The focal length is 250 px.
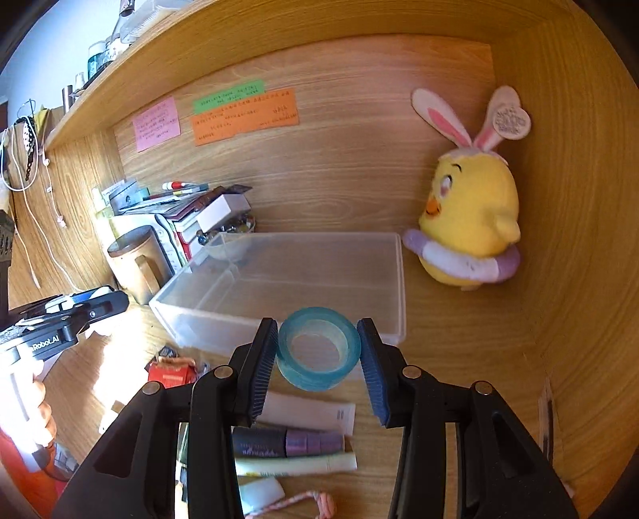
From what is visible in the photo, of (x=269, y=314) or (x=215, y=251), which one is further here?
(x=215, y=251)

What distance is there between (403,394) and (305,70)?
1.323ft

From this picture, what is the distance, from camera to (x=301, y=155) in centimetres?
37.3

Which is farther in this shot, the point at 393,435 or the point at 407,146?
the point at 407,146

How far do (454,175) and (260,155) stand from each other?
0.306 meters

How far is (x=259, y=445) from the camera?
0.488ft

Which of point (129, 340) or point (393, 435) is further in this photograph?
point (129, 340)

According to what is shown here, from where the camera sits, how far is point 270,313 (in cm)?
30.8

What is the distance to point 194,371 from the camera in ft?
0.720

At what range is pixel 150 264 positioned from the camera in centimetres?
32.4

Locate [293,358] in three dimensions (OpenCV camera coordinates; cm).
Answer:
(-0.9, 4.1, 10.5)

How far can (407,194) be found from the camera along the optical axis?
14.48 inches

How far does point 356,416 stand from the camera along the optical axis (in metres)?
0.183

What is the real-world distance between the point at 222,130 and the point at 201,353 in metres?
0.362

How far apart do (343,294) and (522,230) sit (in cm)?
26.0

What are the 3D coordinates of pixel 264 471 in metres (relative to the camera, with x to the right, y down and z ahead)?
(-0.039, 0.158, 0.137)

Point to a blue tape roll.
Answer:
(318, 353)

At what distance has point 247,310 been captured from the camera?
0.317 m
